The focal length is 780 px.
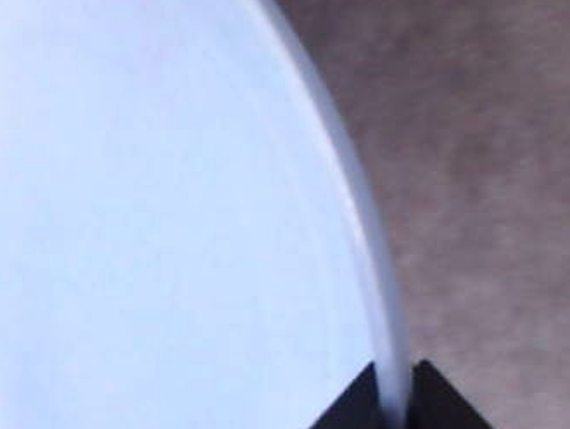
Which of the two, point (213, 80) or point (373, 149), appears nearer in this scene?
point (213, 80)

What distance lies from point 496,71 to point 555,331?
0.281 ft

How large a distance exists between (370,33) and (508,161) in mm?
71

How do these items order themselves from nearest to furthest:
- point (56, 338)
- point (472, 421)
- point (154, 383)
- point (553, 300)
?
point (472, 421), point (154, 383), point (56, 338), point (553, 300)

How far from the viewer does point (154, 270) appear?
0.17m

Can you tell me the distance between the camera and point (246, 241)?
145 mm

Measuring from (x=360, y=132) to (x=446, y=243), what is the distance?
5.2 cm

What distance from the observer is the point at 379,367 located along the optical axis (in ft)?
0.34

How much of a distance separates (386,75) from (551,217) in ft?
0.26

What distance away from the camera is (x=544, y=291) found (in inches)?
9.26

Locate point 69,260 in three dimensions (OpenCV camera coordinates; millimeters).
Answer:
(-48, 10, 186)

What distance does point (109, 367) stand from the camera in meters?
0.19

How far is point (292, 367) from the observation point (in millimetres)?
145

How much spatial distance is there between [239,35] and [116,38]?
0.03 m

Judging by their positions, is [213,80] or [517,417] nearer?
[213,80]

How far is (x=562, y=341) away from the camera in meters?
0.23

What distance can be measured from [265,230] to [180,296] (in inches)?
1.22

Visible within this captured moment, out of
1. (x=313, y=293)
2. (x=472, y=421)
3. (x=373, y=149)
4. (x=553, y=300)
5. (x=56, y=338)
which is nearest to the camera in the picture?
(x=472, y=421)

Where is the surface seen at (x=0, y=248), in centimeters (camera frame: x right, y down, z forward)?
(-6.8, 0.8, 20.3)

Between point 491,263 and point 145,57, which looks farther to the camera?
point 491,263

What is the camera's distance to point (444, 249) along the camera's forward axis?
0.841 feet

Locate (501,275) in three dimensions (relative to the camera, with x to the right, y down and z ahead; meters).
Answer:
(0.069, 0.020, 0.244)

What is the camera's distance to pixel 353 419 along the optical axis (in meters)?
0.10
